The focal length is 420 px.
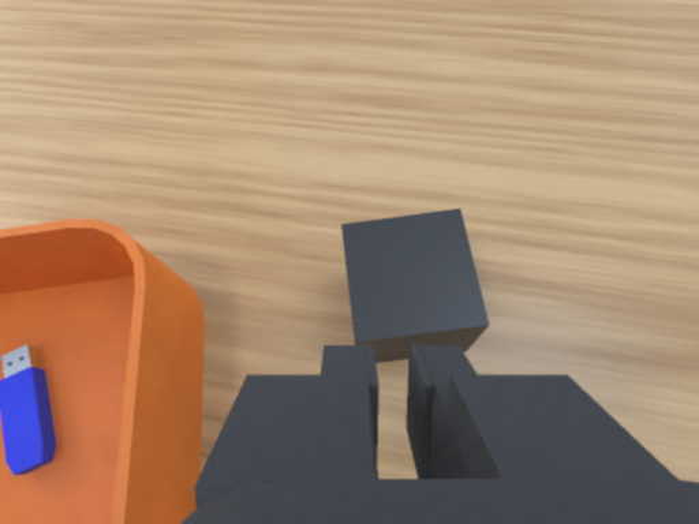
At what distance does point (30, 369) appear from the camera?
0.182 meters

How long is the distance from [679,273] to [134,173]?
0.910ft

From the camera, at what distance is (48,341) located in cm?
19.6

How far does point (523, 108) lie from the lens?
0.231 m

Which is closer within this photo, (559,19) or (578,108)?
(578,108)

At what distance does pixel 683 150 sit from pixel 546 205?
7.8 centimetres

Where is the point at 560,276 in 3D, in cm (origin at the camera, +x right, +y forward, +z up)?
(9.6, 19.2, -0.7)

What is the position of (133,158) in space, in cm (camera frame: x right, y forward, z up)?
(-12.3, 23.9, 5.9)

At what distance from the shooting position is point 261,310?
0.197 metres

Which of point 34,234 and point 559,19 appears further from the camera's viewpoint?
point 559,19

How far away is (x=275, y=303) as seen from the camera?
0.197m

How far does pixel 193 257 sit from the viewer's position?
8.30 inches

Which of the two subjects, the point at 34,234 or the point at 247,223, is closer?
the point at 34,234

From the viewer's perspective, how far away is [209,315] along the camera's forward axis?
0.648ft

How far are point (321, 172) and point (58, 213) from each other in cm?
14.5

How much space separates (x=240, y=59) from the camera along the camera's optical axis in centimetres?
26.4

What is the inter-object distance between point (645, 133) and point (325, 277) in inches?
7.18

